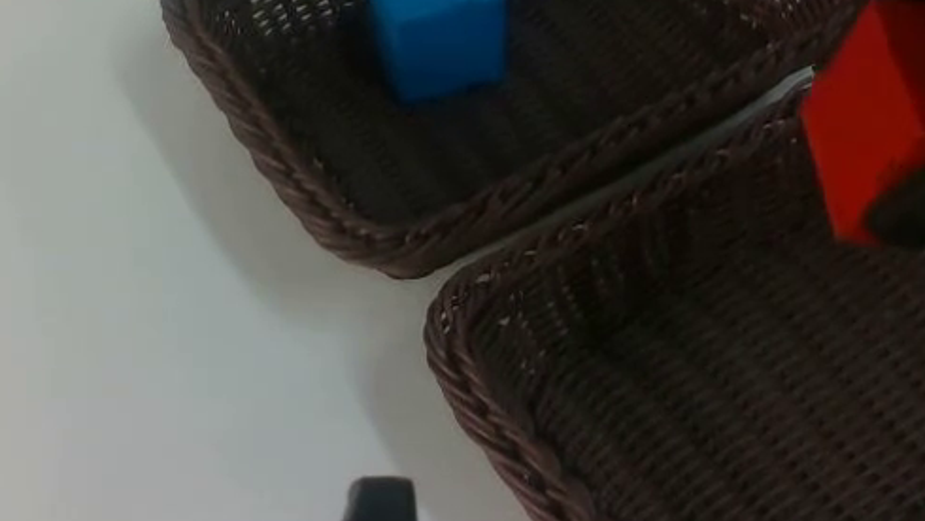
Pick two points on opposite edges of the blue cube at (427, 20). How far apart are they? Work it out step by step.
Real size: about 5.7 cm
Edge pixels: (377, 31), (504, 4)
Apparent size = sqrt((504 - 377)^2 + (31 - 4)^2) = 130 px
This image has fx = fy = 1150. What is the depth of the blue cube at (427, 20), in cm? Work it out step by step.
Depth = focal length * real size / apparent size = 1150 * 5.7 / 130 = 50.4 cm
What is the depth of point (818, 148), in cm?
34.7
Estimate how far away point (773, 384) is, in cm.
46.3
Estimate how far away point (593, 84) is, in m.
0.547
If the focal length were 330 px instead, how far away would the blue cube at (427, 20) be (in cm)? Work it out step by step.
Depth = focal length * real size / apparent size = 330 * 5.7 / 130 = 14.5 cm
